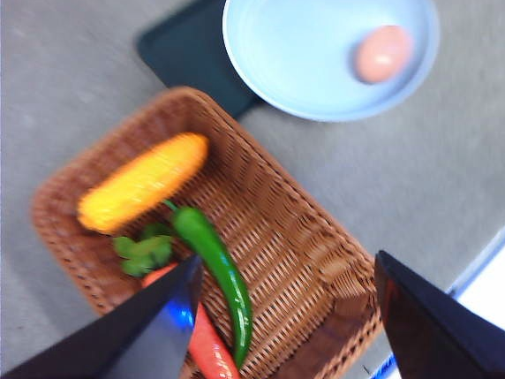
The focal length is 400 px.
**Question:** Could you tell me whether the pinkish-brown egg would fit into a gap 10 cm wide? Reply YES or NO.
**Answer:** YES.

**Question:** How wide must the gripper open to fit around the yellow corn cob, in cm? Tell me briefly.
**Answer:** Maybe 5 cm.

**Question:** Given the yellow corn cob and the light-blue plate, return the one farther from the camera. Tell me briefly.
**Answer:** Farther: the light-blue plate

